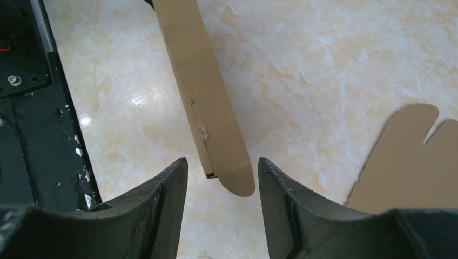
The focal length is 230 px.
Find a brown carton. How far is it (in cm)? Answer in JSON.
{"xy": [218, 140], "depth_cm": 16.4}
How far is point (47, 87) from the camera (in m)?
0.301
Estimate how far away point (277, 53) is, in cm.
34.3
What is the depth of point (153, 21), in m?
0.338
